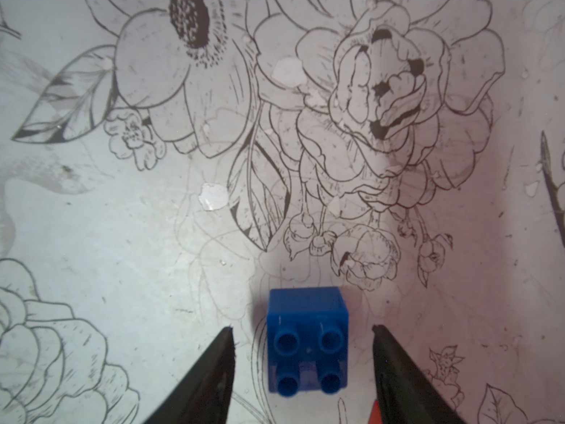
Per the wrist feed, pointing the jaws at the short blue brick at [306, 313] needs a move up.
